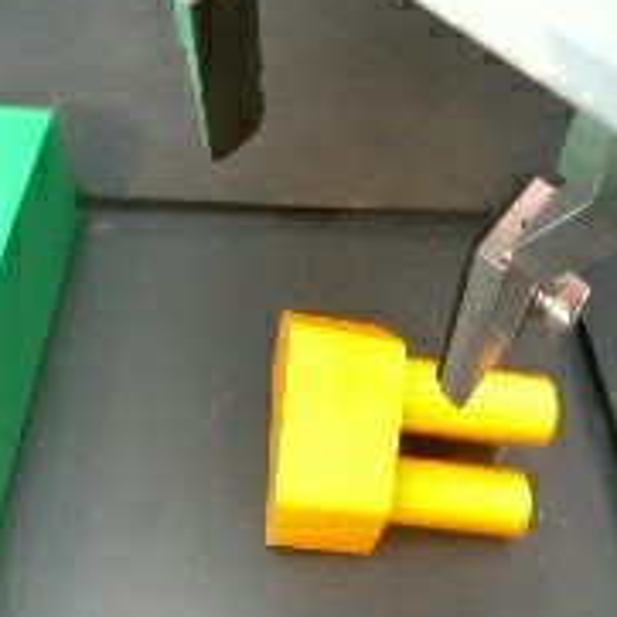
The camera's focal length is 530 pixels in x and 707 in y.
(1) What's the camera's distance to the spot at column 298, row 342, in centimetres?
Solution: Around 17.5 cm.
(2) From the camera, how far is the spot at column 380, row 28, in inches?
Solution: It's 11.0 in away.
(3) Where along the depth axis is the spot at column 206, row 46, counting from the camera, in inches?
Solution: Its depth is about 5.7 in.
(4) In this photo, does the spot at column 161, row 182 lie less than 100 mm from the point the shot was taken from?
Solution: No
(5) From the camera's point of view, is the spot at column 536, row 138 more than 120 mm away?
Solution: Yes
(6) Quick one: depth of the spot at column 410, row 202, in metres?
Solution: That's 0.292 m.
